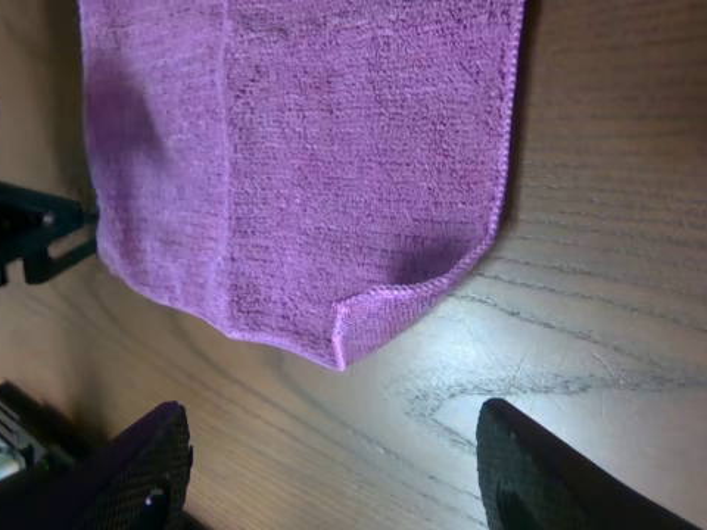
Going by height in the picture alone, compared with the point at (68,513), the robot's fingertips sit higher.
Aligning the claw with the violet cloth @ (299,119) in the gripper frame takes 1.4 cm to the left and 3.8 cm up.
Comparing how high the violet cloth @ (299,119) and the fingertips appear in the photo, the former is higher.
